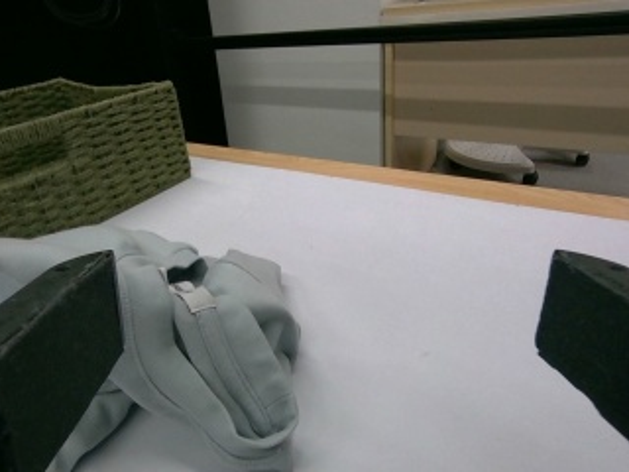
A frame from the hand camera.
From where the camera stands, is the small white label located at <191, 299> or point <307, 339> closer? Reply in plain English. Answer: Pretty sure it's the small white label located at <191, 299>.
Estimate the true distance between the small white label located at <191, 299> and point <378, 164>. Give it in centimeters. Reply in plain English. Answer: Looks like 153.8 centimetres.
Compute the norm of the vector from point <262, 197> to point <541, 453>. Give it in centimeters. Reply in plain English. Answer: 34.5 centimetres
